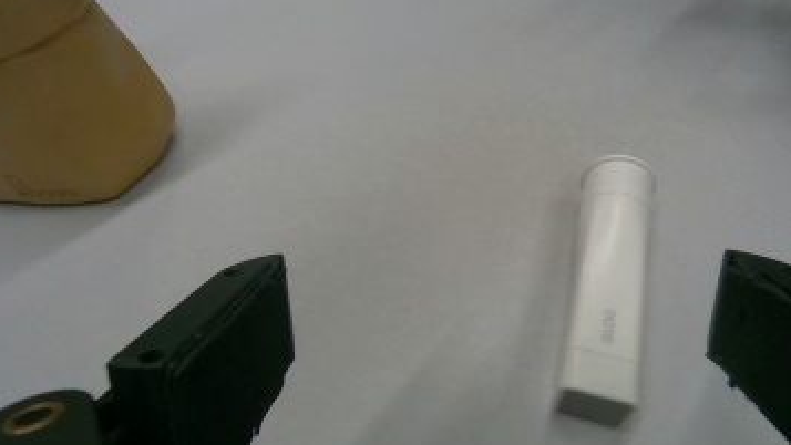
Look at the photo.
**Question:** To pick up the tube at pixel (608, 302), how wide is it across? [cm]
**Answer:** Around 1.9 centimeters

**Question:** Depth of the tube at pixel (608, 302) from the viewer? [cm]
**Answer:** Around 13.3 centimeters

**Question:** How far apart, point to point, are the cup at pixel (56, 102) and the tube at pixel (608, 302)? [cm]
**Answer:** Around 19.0 centimeters

